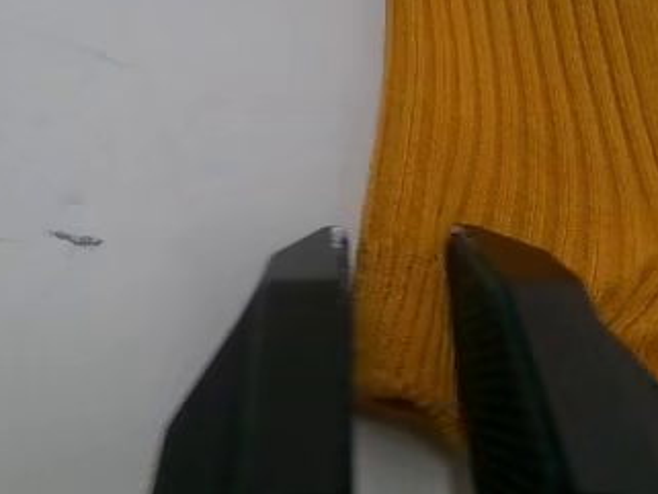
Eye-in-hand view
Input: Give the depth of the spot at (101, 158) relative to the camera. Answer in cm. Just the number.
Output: 9.8
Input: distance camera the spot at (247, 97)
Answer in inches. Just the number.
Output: 4.1
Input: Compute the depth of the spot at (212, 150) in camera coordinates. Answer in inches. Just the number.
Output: 4.0
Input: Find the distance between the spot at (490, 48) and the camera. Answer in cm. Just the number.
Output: 10.9
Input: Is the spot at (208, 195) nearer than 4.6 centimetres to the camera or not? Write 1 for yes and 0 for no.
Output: 0
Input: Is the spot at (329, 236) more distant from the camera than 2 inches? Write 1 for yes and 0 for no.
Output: 1
